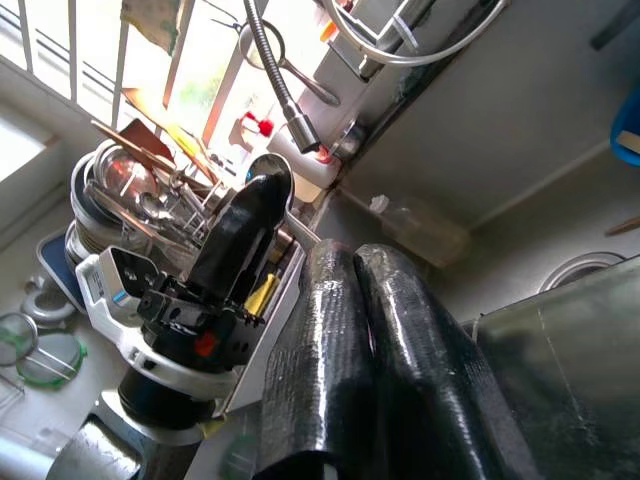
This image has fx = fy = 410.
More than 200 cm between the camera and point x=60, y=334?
nope
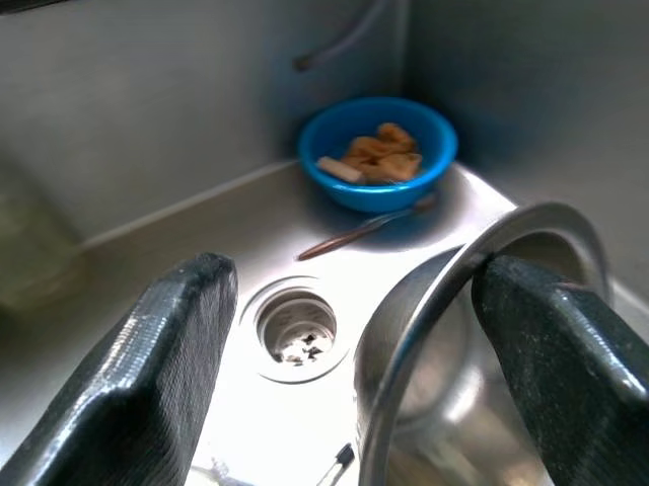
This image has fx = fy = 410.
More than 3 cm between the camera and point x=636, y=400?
yep
